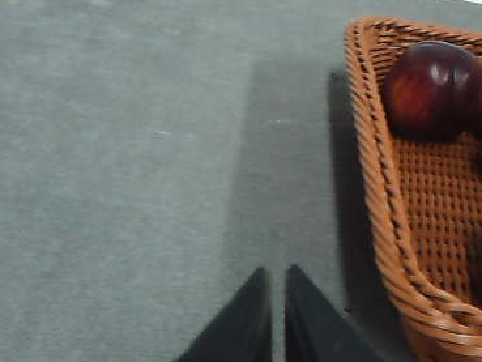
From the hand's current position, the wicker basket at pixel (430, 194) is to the right.
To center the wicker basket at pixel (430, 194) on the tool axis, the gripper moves 9 centimetres to the right and 8 centimetres down.
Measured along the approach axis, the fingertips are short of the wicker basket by 21 centimetres.
